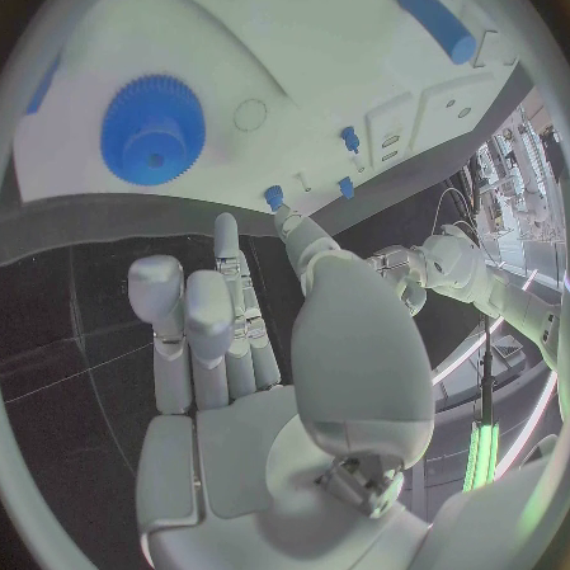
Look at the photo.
Prompt: Give me the range from the camera to the round blue toothed gear located at (154, 126).
[A] 37 mm [B] 16 mm [C] 55 mm [D] 24 mm
Response: C

Prompt: From the viewpoint of this shot, is the spot at pixel (349, 207) under 270 mm away?
[A] No [B] Yes
Response: A

Prompt: Taking the spot at pixel (225, 133) as the closer one, how much farther is the spot at pixel (285, 185)?
[A] 224 mm [B] 936 mm [C] 458 mm [D] 110 mm
Response: D

Prompt: What is the distance between the camera and the spot at pixel (152, 216)?
[A] 82 mm [B] 254 mm [C] 144 mm
Response: C

